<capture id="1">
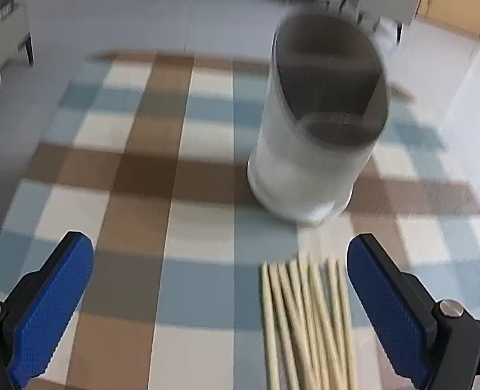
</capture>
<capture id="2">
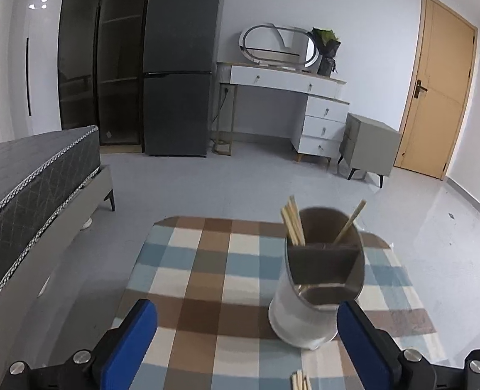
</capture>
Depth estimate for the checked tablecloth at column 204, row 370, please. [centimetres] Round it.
28 cm
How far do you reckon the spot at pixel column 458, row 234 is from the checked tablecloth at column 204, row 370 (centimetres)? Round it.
199 cm
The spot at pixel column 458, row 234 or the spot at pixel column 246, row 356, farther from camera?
the spot at pixel column 458, row 234
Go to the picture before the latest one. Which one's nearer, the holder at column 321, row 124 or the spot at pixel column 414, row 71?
the holder at column 321, row 124
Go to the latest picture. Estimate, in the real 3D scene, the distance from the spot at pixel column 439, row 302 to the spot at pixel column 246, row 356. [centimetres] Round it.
105 cm
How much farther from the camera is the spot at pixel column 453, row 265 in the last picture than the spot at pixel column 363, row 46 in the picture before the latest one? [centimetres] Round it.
78 cm
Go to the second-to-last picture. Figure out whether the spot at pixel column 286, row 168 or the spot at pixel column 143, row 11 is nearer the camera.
the spot at pixel column 286, row 168
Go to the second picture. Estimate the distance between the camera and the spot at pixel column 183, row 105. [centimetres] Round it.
171 cm
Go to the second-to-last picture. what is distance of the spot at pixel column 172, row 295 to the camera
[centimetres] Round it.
26 cm
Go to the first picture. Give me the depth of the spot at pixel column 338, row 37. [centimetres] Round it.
27 cm
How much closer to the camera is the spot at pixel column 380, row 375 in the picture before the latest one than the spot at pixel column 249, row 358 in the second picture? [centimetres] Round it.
6 cm
